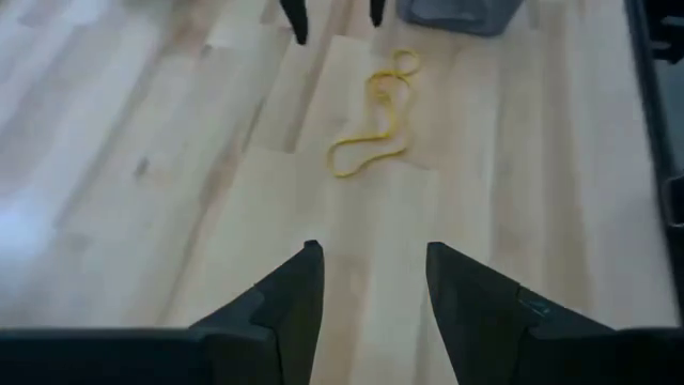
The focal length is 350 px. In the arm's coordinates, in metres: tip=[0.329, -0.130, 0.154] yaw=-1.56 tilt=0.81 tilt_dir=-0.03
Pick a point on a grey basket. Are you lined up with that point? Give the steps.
Grey basket: pixel (481, 17)
Where the gripper would land, going straight down: (349, 319)
Error right in the image ~ 0.136 m
Error up in the image ~ 0.292 m
Image right, in the arm's axes = (cos(yaw), sin(yaw)) = (cos(-1.56), sin(-1.56)) = (0.011, -1.000)
Image up, in the arm's axes = (-sin(yaw), cos(yaw)) = (1.000, 0.011)
Move = error right * image right + error up * image up = 0.136 * (0.011, -1.000) + 0.292 * (1.000, 0.011) = (0.293, -0.133) m
New position = tip + move = (0.329, -0.130) + (0.293, -0.133) = (0.622, -0.263) m
Length of the move = sqrt(0.293**2 + (-0.133)**2) = 0.322 m
Lined up (within 0.02 m)? 0.322 >= 0.02, so no
